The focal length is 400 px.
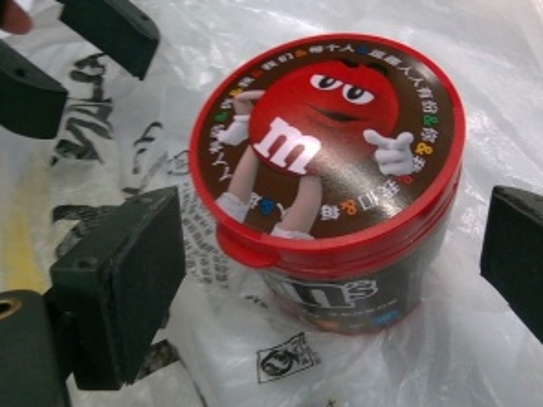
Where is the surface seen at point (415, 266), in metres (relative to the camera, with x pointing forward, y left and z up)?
(0.096, -0.036, -0.016)

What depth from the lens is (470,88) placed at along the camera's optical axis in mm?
173

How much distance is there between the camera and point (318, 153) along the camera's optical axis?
8.4 cm

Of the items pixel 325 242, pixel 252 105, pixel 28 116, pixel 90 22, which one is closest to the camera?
pixel 325 242

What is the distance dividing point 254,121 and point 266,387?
8.6 cm

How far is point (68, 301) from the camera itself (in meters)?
0.066

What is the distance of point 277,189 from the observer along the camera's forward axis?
0.083 meters

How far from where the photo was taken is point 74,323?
0.216 ft

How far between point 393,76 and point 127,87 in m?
0.155

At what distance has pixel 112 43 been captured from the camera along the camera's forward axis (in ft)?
0.544

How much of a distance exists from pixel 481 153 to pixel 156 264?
134mm

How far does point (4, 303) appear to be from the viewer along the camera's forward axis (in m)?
0.065

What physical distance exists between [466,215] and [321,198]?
8.9 cm

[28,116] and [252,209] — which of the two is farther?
[28,116]

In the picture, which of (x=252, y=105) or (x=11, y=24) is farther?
(x=11, y=24)

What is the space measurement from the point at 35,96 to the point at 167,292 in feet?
0.252

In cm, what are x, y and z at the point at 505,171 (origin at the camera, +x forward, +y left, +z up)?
(14.8, -9.2, 1.3)

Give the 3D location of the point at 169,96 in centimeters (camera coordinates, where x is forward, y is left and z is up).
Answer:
(20.4, 5.0, 5.4)

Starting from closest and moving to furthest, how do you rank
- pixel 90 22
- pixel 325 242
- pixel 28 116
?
pixel 325 242 → pixel 28 116 → pixel 90 22

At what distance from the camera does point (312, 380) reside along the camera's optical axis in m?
0.127

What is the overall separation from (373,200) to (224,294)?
0.086 m

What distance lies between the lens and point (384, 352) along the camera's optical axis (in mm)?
128

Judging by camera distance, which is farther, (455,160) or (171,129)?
(171,129)
